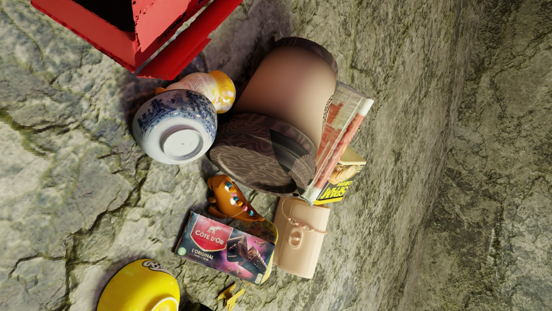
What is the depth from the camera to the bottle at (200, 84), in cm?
55.3
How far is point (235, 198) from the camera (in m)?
0.62
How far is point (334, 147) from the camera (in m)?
0.72
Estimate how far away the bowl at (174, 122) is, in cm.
51.8
